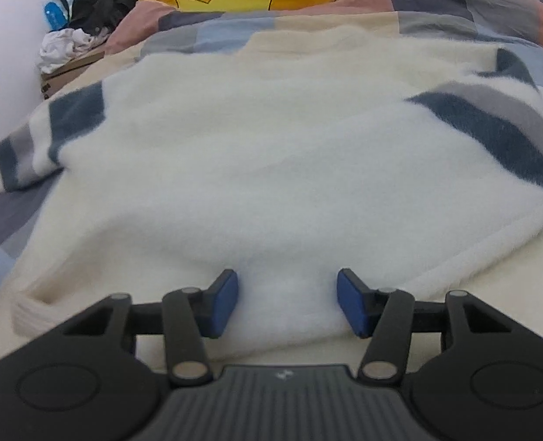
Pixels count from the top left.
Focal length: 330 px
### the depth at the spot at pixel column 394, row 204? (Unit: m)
about 0.174 m

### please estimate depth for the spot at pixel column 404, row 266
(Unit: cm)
about 15.3 cm

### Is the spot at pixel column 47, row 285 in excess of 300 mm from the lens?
no

